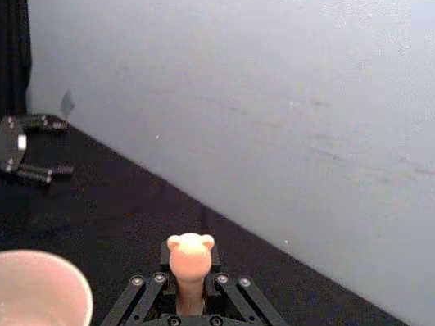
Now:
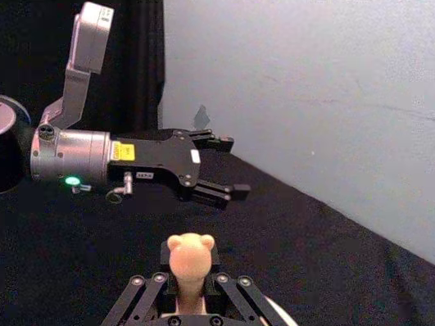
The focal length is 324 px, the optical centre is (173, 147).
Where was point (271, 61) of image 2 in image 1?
[123, 51]
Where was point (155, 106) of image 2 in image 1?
[22, 89]
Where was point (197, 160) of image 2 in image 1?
[23, 146]
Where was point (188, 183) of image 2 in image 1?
[8, 169]
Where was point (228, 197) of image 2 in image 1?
[49, 180]
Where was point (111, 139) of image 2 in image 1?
out of view
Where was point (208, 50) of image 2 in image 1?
[70, 36]
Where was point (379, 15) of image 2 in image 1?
[198, 20]
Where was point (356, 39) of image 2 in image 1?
[184, 39]
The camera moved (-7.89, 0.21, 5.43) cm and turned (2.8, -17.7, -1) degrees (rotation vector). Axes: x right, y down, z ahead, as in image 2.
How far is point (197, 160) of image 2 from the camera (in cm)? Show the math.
In image 1: (23, 146)
Lens distortion: small
Without the rotation = (23, 146) rotated by (-2.8, 17.7, 1) degrees = (132, 160)
Parallax in x = 132 - 197 = -65 px
Pixels from centre = 132 - 173 = -41 px
Depth = (focal length × move right - pixels from centre × move ahead) / parallax = (324 × (-7.89) - (-41) × 5.43) / (-65) = (-2556.36 - (-222.63)) / (-65) = -2333.73 / (-65) = 35.9 cm
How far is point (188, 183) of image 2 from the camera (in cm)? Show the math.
In image 1: (8, 169)
Lens distortion: small
Without the rotation = (8, 169) rotated by (-2.8, 17.7, 1) degrees = (119, 180)
Parallax in x = 119 - 188 = -69 px
Pixels from centre = 119 - 173 = -54 px
Depth = (focal length × move right - pixels from centre × move ahead) / parallax = (324 × (-7.89) - (-54) × 5.43) / (-69) = (-2556.36 - (-293.22)) / (-69) = -2263.14 / (-69) = 32.8 cm
